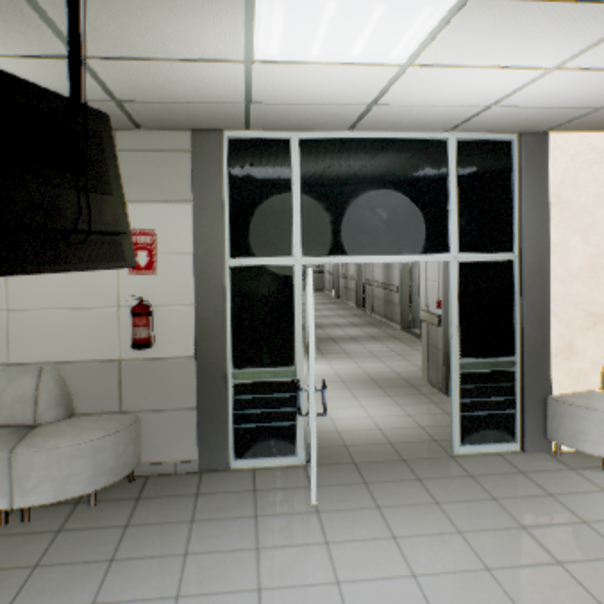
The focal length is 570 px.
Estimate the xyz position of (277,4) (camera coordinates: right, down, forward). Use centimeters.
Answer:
(-11, -142, 262)

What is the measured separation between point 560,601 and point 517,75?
3.34 meters

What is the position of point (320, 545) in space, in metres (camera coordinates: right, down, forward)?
(0.14, 1.73, 4.24)

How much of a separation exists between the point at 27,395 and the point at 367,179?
12.3 feet

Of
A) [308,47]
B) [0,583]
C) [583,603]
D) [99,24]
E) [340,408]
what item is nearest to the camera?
[99,24]

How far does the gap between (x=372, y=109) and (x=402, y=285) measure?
1036 centimetres

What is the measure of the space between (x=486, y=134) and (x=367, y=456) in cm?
352

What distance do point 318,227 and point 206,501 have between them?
269cm

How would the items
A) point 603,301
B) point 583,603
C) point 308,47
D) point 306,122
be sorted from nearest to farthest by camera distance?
point 308,47 → point 583,603 → point 306,122 → point 603,301

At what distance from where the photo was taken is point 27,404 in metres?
5.20

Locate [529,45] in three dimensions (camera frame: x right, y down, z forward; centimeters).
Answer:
(133, -150, 320)

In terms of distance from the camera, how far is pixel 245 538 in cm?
438

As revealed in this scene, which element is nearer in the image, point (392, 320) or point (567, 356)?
point (567, 356)

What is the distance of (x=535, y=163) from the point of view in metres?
5.70

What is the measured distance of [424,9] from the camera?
269 centimetres

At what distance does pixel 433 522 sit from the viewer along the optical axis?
4540 millimetres

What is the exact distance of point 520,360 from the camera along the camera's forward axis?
5935mm

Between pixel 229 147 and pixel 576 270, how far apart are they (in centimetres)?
377

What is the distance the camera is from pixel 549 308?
585cm

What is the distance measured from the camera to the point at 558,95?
4.29 m

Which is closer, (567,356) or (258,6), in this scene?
(258,6)

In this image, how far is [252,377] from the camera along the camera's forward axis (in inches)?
225
